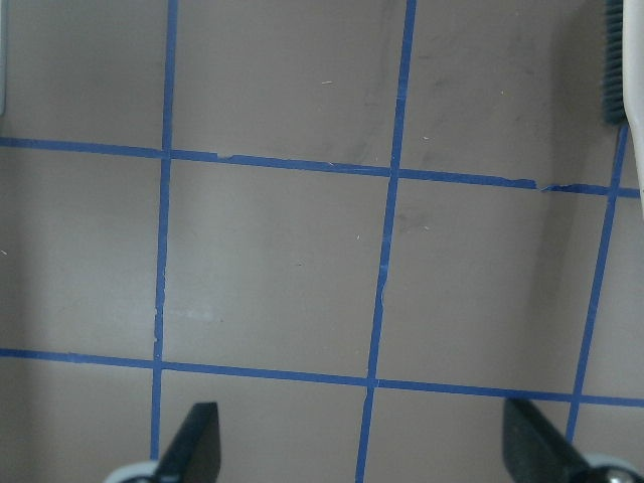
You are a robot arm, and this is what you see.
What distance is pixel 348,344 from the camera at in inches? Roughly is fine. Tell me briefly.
About 21 in from the camera.
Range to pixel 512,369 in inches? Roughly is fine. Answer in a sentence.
Pixel 512,369 sits about 21 in away.
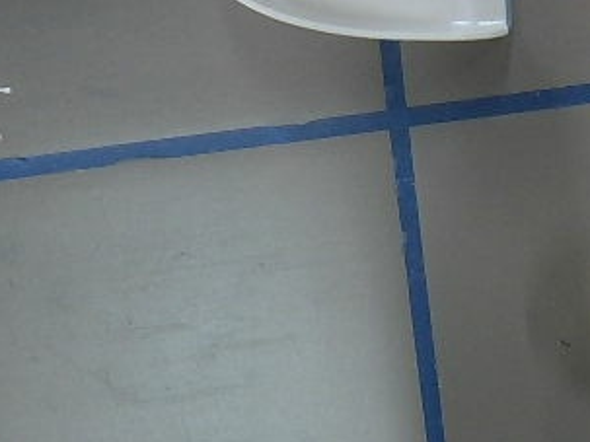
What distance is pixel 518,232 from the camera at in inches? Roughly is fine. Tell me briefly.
About 18 in from the camera.
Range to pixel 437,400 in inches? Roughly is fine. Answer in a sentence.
Pixel 437,400 sits about 19 in away.
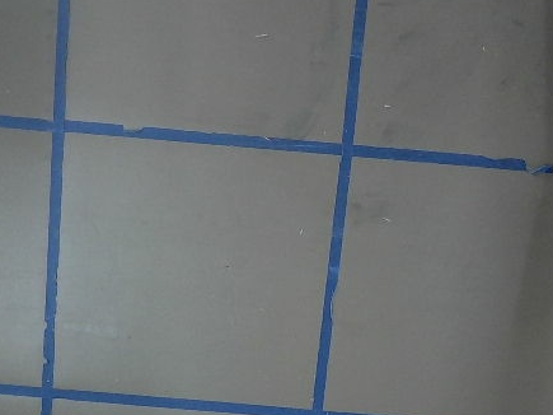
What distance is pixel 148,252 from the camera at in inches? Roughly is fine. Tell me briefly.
About 20 in from the camera.
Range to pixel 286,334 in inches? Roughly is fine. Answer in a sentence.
Pixel 286,334 sits about 20 in away.
